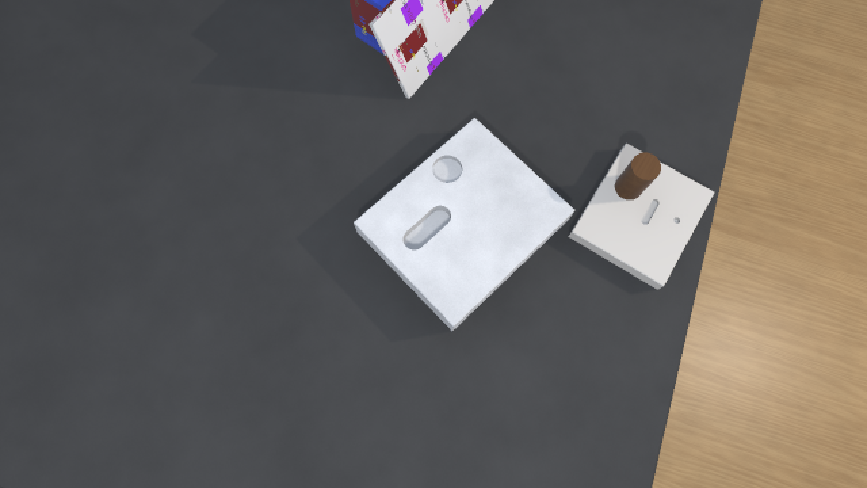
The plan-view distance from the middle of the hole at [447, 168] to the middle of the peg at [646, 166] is 0.130m.
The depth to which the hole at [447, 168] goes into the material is 0.005m.
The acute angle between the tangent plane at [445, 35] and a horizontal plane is 66 degrees.
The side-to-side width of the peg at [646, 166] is 0.020m.
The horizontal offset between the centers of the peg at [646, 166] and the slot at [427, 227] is 0.148m.
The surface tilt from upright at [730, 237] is 90 degrees.
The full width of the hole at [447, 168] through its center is 0.021m.
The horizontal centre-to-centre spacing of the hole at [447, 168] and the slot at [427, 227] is 0.046m.
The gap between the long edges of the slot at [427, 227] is 0.015m.
